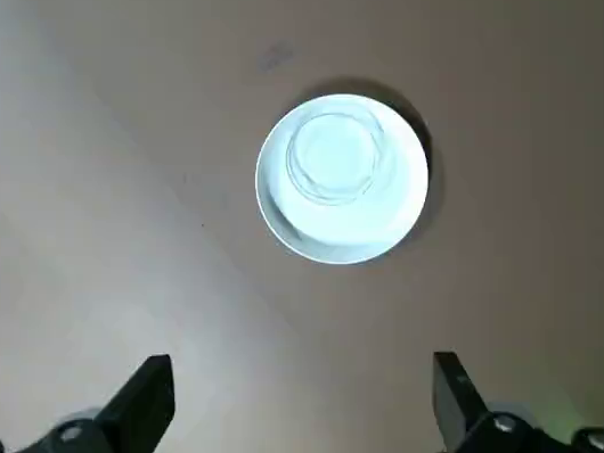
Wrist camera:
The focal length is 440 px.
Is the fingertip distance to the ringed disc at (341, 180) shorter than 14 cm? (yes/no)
No
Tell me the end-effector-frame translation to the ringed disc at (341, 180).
1.9 cm right, then 4.1 cm up, then 33.6 cm forward
